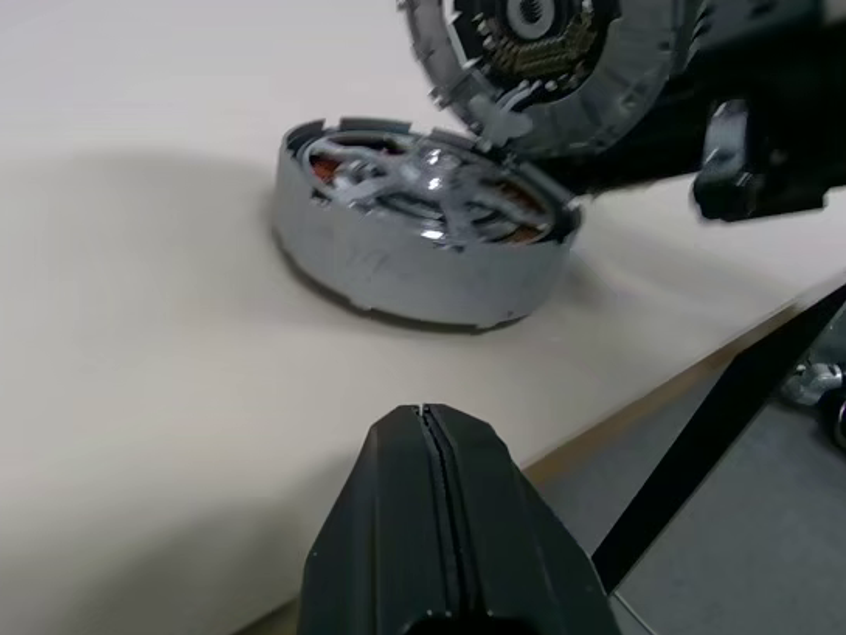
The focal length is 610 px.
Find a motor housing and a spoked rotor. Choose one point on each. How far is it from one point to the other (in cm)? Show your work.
Motor housing: at (402, 270), depth ~ 14.4 cm
Spoked rotor: at (433, 173), depth ~ 16.7 cm
Gap in the image plane ~ 3.3 cm
Depth gap = 16.7 - 14.4 = 2.3 cm
Total distance = sqrt(gap in the image plane**2 + depth gap**2) = sqrt(3.3**2 + 2.3**2) = 4.0 cm
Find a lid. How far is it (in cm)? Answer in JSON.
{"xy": [542, 61], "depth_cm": 14.5}
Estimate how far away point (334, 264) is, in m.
0.15
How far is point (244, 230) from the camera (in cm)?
17.8
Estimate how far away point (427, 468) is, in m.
0.07
